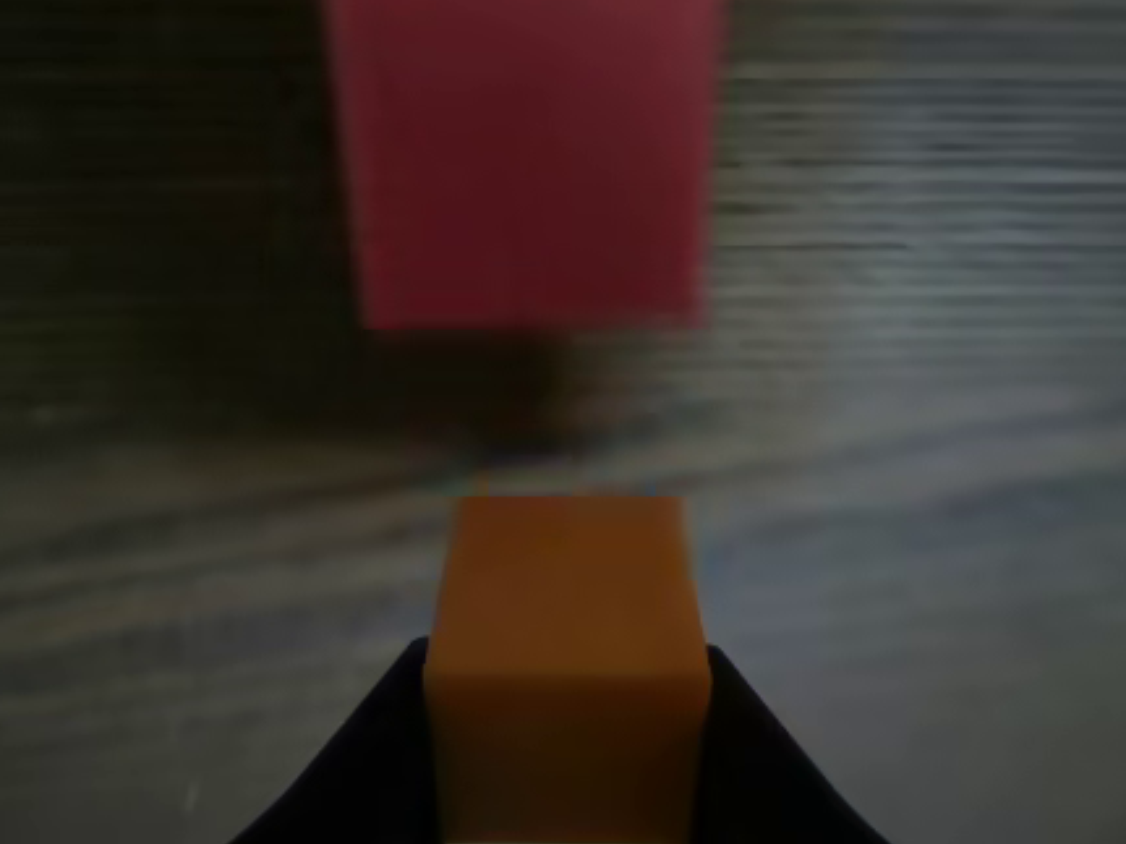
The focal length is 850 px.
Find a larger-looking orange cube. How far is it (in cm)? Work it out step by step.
Position in the image: (568, 672)
Edge pixels: (427, 671), (709, 671)
Size in pixels = 709 - 427 = 282 px
True size ≈ 2.6 cm
Depth = focal length · true size / size in pixels = 850 · 2.6 / 282 = 7.8 cm
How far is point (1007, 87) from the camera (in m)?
0.11
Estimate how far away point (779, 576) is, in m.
0.14
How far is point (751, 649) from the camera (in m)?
0.14
